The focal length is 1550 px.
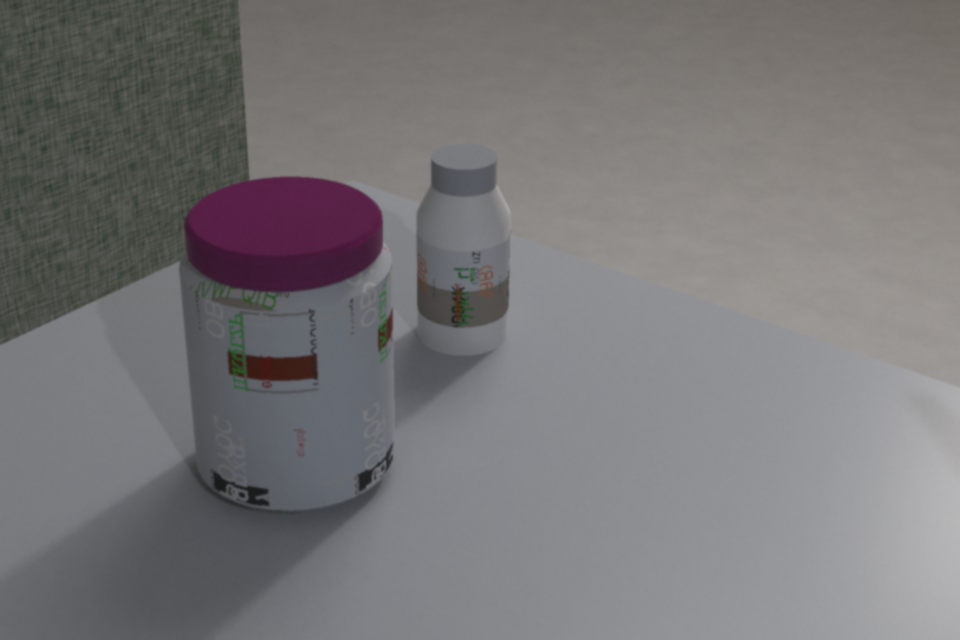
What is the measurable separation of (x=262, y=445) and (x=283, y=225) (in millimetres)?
84

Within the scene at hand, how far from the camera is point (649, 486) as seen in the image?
633 millimetres

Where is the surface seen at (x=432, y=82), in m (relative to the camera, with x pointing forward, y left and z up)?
(3.237, 0.099, 0.496)

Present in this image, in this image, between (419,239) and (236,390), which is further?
(419,239)

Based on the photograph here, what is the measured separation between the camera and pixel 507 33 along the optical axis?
352.3 centimetres

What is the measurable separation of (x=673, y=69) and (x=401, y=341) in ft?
8.816

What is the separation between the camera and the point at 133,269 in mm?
918

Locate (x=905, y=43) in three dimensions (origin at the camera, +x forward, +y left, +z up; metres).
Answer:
(3.497, -0.959, 0.623)

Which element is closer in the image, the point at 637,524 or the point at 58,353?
the point at 637,524

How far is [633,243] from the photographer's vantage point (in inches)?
101.49

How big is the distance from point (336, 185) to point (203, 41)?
1.087 ft

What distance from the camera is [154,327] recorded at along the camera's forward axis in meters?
0.743

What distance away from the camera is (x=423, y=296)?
720mm

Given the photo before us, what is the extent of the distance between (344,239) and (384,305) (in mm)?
35

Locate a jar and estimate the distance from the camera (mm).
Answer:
(289, 342), 569 mm

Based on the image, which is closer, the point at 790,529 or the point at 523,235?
the point at 790,529

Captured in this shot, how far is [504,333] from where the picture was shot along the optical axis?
73.3cm

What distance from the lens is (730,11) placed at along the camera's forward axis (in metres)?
3.687
